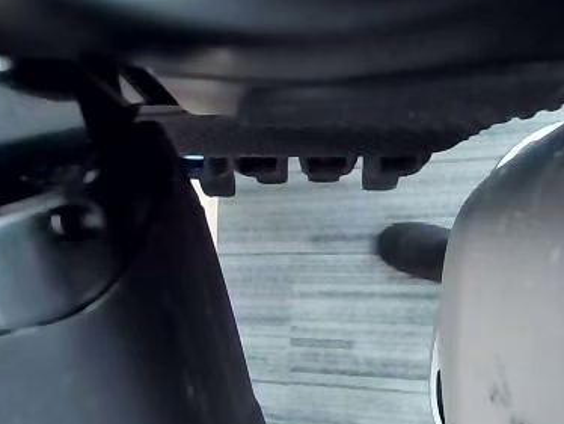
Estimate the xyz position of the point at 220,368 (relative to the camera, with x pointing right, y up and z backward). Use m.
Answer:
(-0.009, -0.023, -0.063)

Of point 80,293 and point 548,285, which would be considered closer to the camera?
point 80,293

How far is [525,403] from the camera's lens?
0.081 m

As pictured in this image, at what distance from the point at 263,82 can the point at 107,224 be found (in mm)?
23

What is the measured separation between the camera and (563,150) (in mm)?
86

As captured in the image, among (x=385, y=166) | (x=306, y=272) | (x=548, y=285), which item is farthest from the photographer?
(x=306, y=272)

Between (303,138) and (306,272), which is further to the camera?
(306,272)

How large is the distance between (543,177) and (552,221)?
0.011 m

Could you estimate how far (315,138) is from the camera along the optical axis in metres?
0.090

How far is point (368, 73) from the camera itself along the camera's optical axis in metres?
0.052

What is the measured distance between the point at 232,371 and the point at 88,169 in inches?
1.48

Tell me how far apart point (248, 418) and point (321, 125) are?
0.160 feet

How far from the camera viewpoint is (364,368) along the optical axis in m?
0.544

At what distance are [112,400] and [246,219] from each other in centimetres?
57.3

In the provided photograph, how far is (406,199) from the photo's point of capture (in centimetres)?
55.8

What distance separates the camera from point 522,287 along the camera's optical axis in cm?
8.6

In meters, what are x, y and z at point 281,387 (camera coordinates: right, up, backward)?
(0.000, -0.230, -0.573)

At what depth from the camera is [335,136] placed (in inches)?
3.52

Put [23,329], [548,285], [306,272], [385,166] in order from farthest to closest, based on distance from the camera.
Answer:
[306,272], [385,166], [548,285], [23,329]

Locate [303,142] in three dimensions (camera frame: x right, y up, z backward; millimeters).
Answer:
(4, 13, -91)

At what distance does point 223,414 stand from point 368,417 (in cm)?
53.4

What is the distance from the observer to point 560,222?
0.080m
